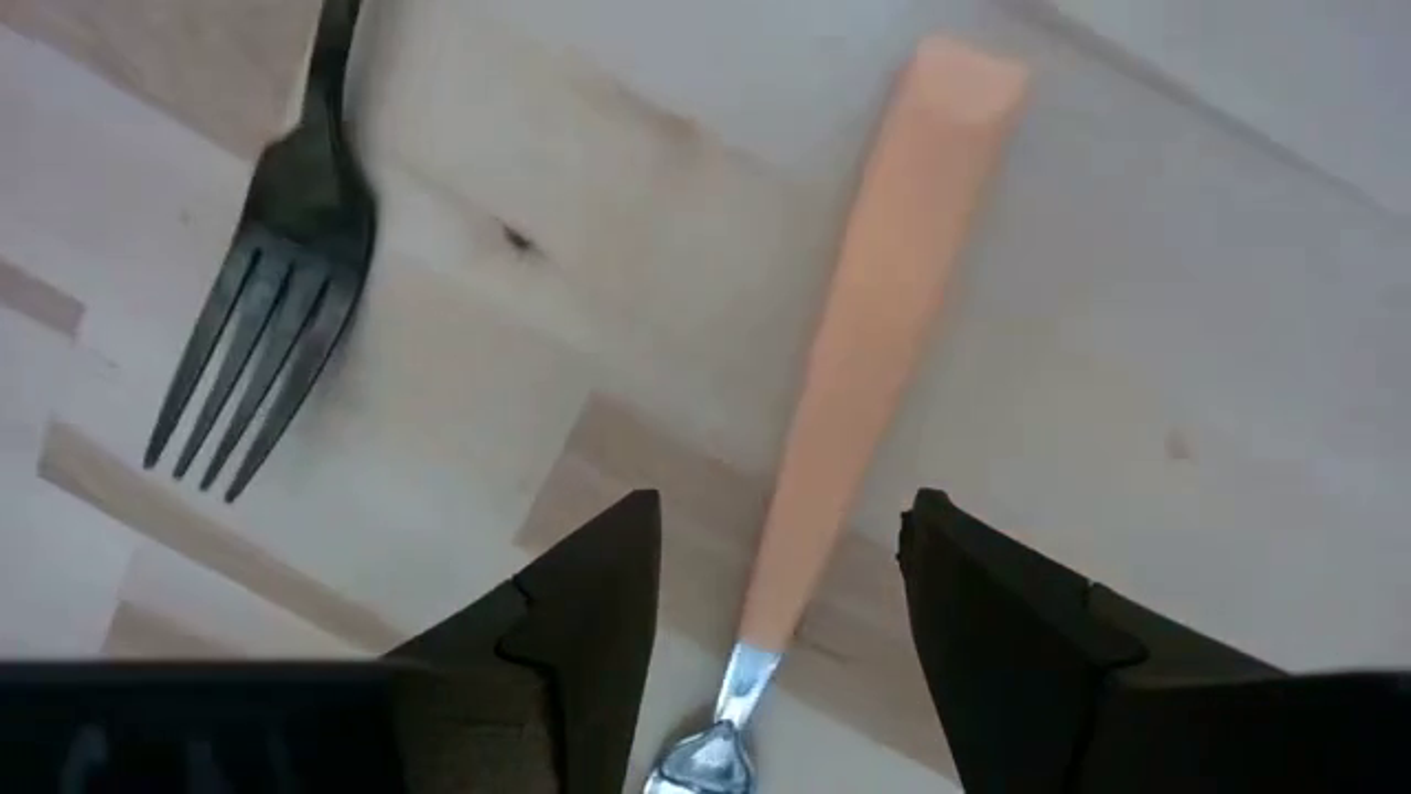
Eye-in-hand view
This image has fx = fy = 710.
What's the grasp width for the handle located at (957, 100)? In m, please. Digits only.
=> 0.017
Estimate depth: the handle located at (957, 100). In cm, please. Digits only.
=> 11.3
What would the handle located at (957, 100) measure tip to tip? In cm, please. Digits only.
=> 11.5
